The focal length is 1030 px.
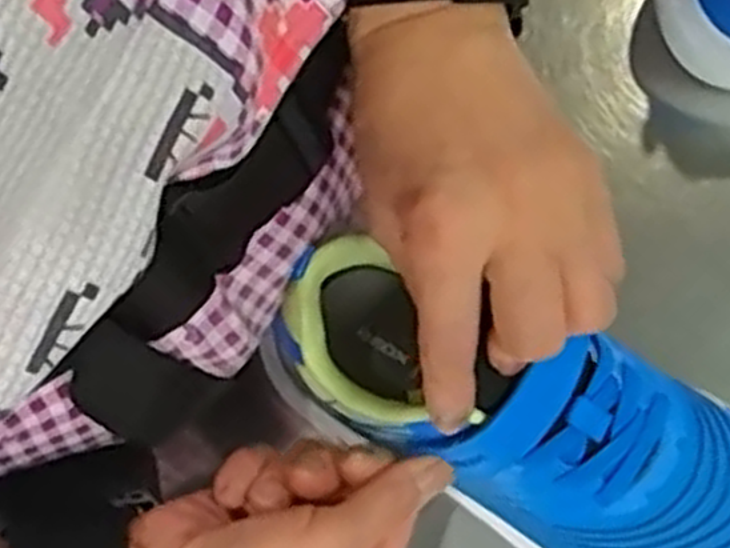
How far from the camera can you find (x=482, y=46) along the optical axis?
0.325 m

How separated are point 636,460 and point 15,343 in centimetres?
22.4

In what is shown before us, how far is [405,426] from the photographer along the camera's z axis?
357 mm

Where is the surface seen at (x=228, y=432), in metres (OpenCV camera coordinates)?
(-0.061, 0.073, 0.472)

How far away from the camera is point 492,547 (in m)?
0.424

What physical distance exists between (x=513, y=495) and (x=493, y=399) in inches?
2.03

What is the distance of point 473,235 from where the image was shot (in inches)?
11.55

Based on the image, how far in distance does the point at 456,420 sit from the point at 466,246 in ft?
0.230

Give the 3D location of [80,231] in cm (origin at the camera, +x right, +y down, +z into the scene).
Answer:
(-6.5, -0.9, 24.3)

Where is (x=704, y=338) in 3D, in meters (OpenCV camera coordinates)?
(0.150, 0.029, 0.446)

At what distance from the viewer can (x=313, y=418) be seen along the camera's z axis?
16.17 inches

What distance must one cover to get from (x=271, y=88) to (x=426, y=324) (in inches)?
3.27

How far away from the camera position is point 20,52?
0.218 m

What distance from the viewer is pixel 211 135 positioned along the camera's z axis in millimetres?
260

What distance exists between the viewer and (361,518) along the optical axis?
0.340 m

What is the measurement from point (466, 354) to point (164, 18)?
0.133 metres

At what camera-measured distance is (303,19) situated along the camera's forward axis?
29.0 centimetres

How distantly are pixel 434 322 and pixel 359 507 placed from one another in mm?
75
